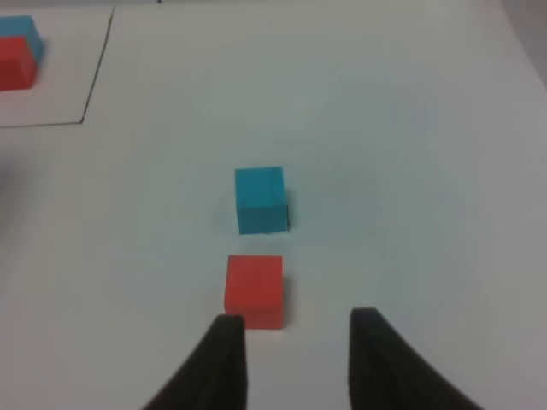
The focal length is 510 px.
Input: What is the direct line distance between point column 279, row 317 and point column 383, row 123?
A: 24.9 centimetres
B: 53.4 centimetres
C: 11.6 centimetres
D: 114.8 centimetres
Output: A
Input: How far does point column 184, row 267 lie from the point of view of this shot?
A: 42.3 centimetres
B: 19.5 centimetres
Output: A
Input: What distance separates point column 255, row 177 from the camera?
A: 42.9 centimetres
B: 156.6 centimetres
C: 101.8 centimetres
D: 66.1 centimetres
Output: A
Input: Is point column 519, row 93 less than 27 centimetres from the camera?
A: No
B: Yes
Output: A
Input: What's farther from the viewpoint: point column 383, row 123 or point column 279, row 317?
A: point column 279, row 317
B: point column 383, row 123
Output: B
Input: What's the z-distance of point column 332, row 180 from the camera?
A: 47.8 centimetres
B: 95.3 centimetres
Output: A
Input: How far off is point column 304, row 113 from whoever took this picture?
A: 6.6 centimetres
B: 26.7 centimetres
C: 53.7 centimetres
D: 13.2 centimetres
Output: C
